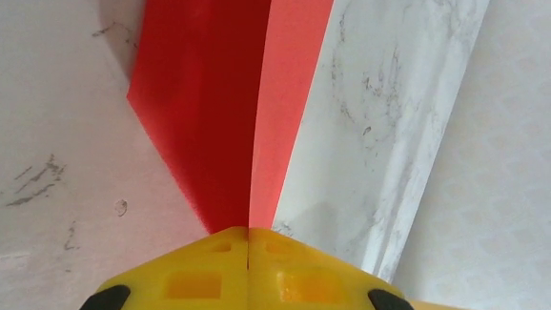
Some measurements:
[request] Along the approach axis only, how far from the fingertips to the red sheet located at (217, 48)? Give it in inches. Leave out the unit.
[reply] 1.0
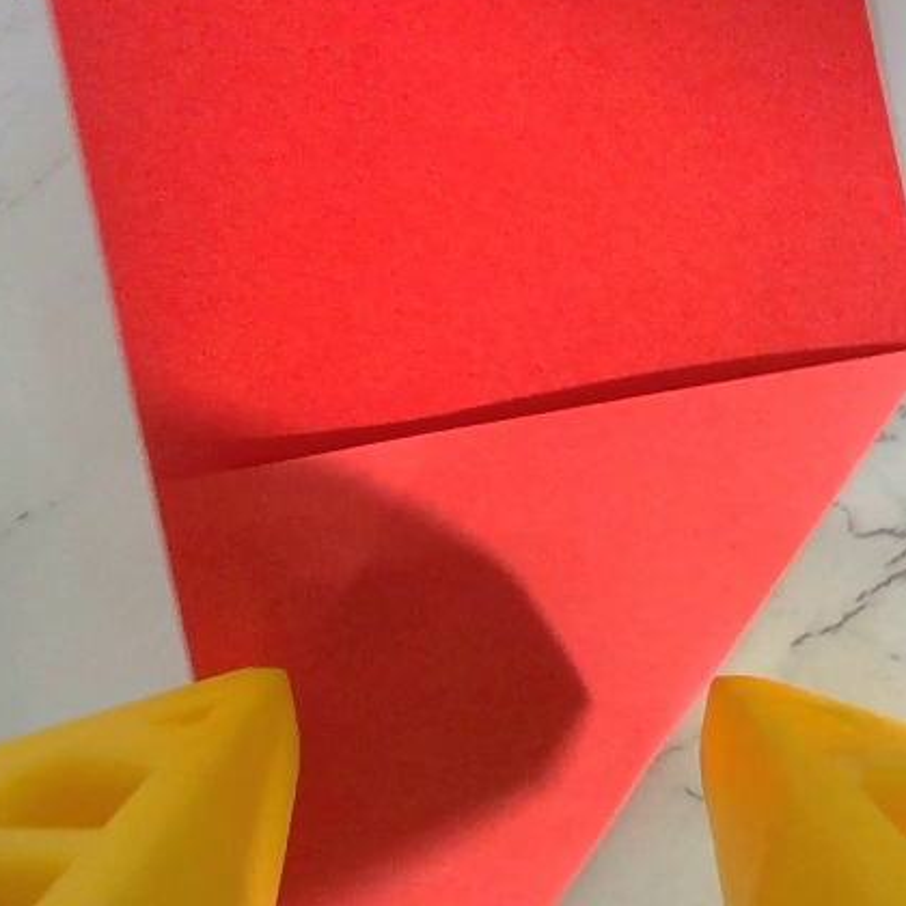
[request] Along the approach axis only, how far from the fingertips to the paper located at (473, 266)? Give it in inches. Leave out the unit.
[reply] 1.8
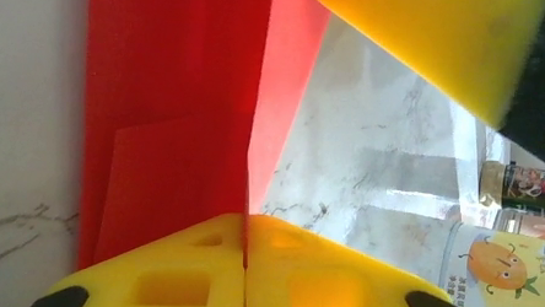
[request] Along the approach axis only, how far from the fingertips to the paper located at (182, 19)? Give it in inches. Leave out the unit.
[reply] 0.6
